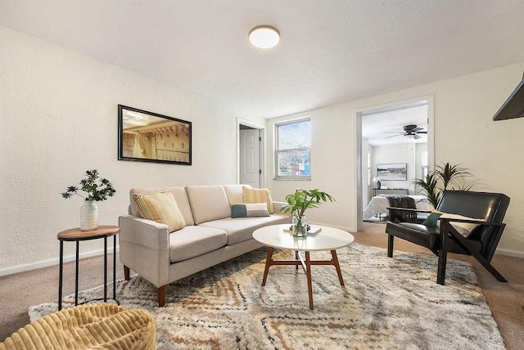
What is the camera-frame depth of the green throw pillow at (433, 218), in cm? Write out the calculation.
Edge pixels: (436, 210), (429, 227)
Actual span across the view ≈ 21.1 cm
Span in pixels = √((436 − 429)² + (227 − 210)²) = 18 px
Focal length ≈ 230 px
Depth = focal length × actual span ÷ span in pixels = 230 × 21.1 ÷ 18 = 269.6 cm
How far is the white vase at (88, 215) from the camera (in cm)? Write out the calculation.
Edge pixels: (89, 200), (88, 230)
Actual span across the view ≈ 21.9 cm
Span in pixels = √((89 − 88)² + (230 − 200)²) = 30 px
Depth = focal length × actual span ÷ span in pixels = 230 × 21.9 ÷ 30 = 167.9 cm
